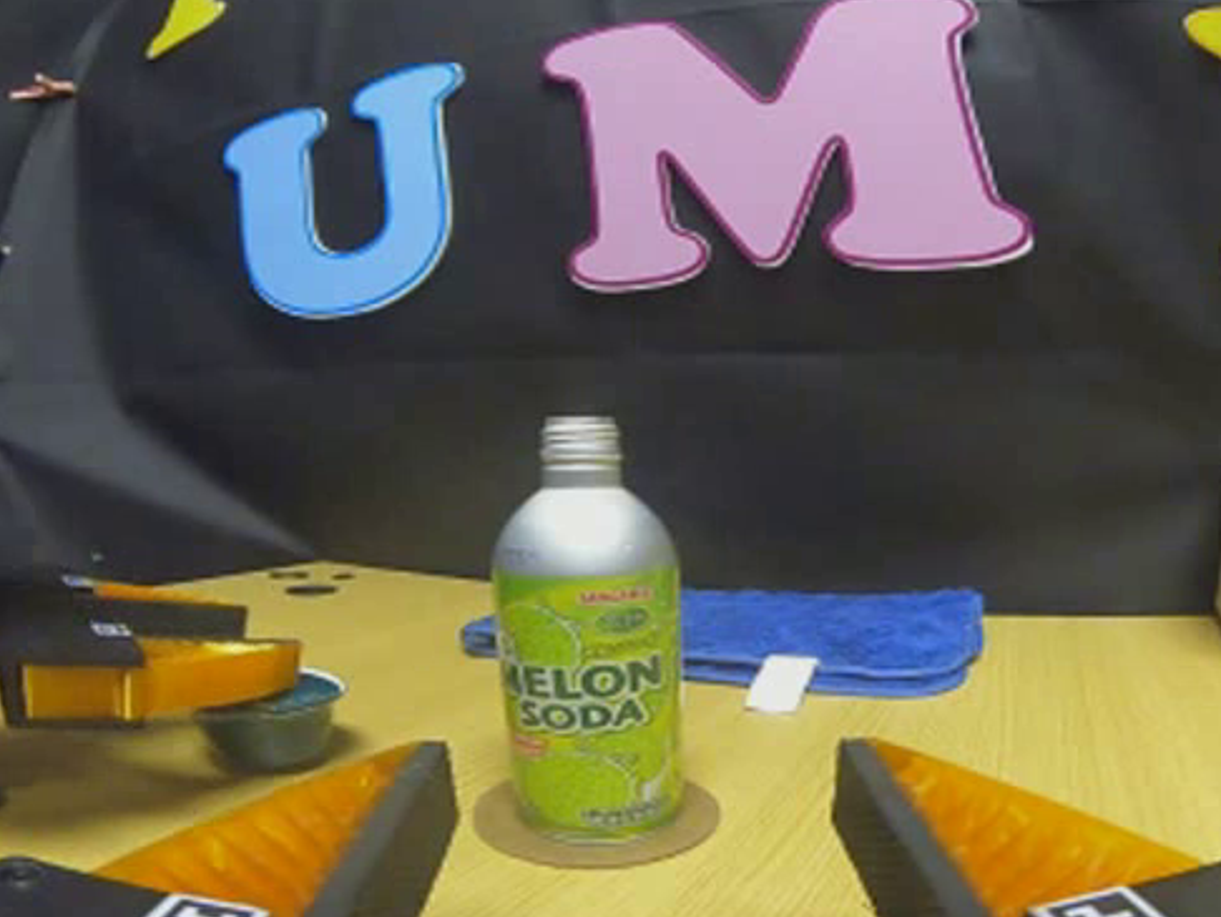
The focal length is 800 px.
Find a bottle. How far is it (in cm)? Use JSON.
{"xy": [586, 561], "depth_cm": 25.1}
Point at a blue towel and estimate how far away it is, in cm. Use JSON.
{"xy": [888, 641], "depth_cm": 48.4}
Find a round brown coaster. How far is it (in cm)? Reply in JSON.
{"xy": [496, 812], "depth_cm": 30.5}
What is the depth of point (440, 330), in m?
0.705
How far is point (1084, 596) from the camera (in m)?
0.552
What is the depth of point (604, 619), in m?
0.253
